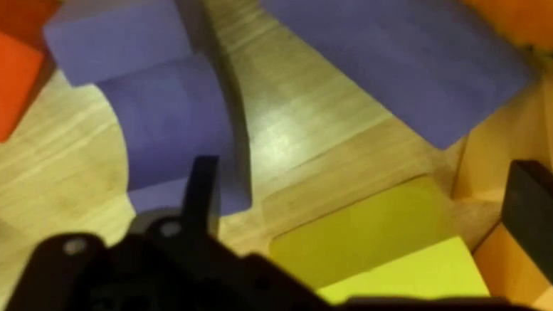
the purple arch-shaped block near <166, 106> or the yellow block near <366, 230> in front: purple arch-shaped block
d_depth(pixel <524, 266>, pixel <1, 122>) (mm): 55
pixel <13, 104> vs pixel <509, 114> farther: pixel <509, 114>
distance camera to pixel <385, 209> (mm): 205
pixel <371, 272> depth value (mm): 191
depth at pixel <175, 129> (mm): 168
